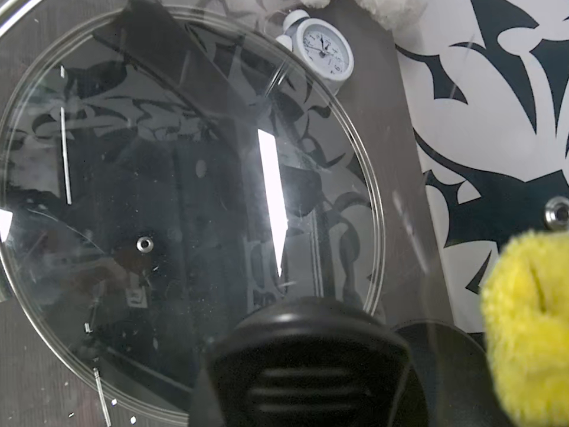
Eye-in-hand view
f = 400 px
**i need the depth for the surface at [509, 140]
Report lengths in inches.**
20.4

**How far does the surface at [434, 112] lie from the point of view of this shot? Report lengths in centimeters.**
61.7

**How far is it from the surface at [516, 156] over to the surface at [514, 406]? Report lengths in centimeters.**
52.7

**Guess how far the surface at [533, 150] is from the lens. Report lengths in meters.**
0.491

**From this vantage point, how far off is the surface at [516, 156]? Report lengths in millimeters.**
509

